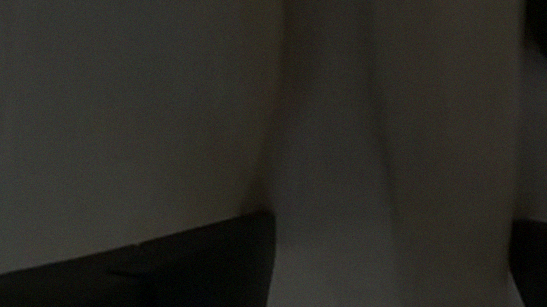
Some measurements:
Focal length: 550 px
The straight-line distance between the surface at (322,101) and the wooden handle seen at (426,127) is 1.8 centimetres.
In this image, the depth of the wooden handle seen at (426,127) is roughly 8.8 centimetres.
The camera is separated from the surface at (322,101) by 9.0 centimetres.
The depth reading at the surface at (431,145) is 9.0 centimetres.
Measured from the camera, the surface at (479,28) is 8.0 centimetres away.
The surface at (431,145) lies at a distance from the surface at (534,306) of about 3.2 centimetres.
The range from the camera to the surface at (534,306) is 8.9 centimetres.
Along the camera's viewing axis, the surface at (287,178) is 9.8 centimetres out.
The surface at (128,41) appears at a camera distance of 9.0 centimetres.
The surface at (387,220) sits 9.8 centimetres from the camera.
